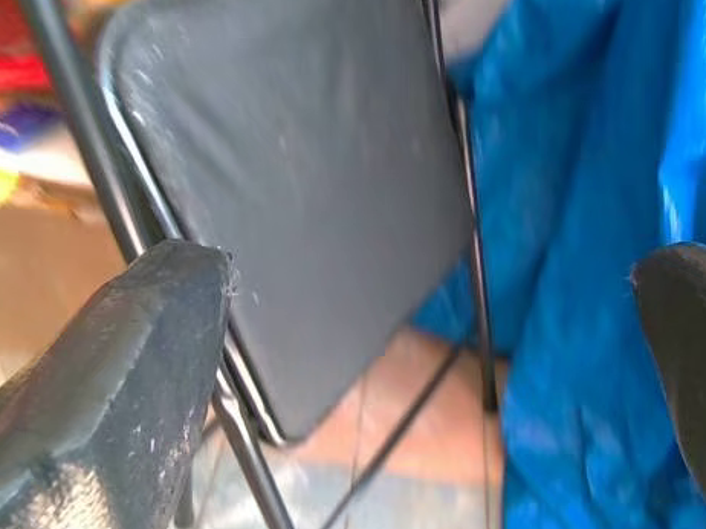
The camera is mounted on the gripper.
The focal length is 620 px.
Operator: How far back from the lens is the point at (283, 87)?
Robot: About 49.1cm
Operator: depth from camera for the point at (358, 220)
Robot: About 58.1cm
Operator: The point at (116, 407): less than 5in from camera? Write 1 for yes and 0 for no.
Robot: 1
